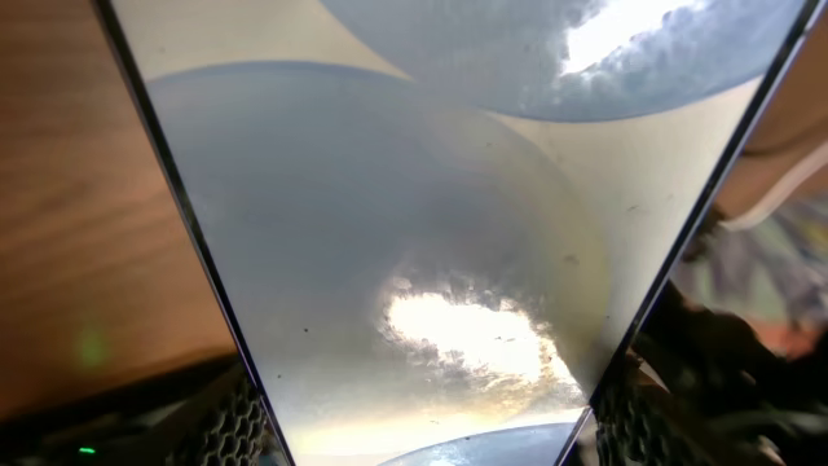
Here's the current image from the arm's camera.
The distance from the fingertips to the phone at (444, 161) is 0.056 m.
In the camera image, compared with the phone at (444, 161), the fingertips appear lower.
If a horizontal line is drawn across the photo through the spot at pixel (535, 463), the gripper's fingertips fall above it.
